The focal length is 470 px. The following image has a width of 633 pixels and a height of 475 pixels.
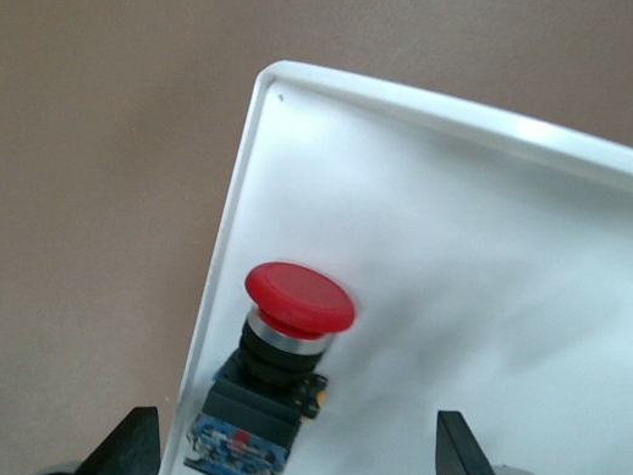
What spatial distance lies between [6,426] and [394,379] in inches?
14.94

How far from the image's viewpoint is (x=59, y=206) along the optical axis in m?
0.349

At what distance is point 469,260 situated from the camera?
16.3cm

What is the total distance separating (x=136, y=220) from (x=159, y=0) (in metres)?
0.146

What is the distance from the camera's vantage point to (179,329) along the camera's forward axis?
0.355 m

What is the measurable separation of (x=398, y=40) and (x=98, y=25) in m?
0.196

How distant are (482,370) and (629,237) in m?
0.068

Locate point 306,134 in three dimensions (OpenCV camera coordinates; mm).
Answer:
(-3, -35, 164)

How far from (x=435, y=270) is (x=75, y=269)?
11.55 inches

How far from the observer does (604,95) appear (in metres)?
0.279

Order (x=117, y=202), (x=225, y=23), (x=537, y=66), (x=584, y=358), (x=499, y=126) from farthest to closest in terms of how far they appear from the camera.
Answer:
(x=117, y=202) → (x=225, y=23) → (x=537, y=66) → (x=584, y=358) → (x=499, y=126)

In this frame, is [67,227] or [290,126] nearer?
[290,126]

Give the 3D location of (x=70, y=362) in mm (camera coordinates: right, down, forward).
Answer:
(-194, 99, 375)

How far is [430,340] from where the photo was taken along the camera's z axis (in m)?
0.172

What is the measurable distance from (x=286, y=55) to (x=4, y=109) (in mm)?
205

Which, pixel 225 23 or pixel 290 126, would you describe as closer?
pixel 290 126

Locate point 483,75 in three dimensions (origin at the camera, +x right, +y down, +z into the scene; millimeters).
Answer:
(102, -99, 288)

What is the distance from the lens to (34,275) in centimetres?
36.4

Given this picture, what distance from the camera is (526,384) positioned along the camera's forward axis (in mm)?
168

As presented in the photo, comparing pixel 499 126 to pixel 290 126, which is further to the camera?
pixel 290 126

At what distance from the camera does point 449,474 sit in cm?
12.7

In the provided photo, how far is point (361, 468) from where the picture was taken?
0.617 feet

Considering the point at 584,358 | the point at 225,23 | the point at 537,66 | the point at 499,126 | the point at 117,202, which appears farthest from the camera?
the point at 117,202
